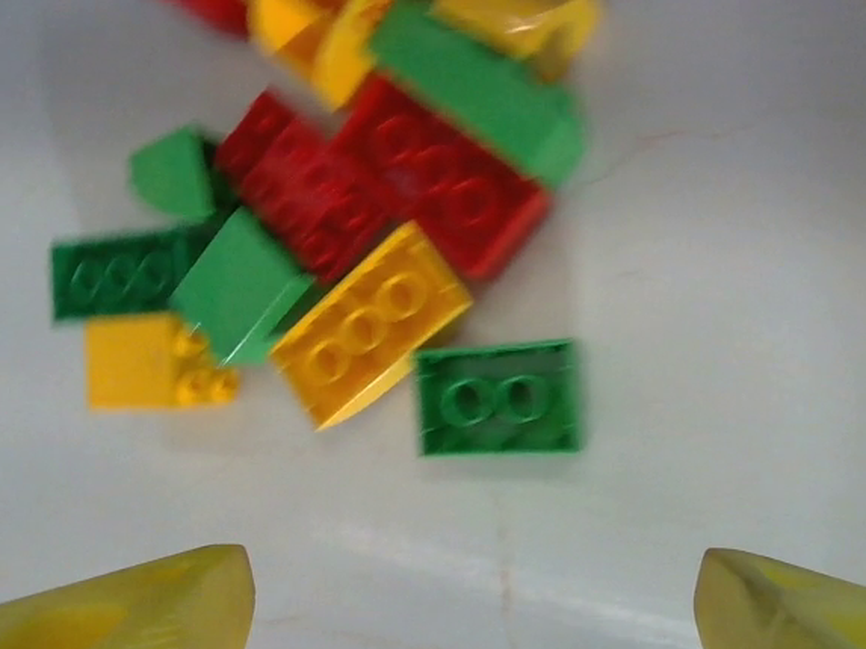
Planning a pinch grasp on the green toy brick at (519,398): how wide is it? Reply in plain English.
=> 3 centimeters
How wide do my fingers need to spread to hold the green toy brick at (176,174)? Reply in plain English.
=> roughly 3 centimeters
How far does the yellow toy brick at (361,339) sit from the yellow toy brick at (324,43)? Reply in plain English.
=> roughly 9 centimeters
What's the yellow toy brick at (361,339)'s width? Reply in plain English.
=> roughly 4 centimeters
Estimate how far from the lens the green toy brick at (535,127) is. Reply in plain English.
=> 16 centimeters.
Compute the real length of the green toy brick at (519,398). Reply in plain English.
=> Estimated 5 centimeters.
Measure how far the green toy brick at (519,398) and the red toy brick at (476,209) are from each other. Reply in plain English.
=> Around 6 centimeters.
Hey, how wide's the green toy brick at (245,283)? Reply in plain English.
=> About 3 centimeters.
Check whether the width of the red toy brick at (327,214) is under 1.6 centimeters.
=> no
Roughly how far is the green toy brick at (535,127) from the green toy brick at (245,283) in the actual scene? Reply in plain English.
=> Roughly 10 centimeters in a straight line.
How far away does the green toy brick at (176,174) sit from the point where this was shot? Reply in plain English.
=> Maybe 19 centimeters.
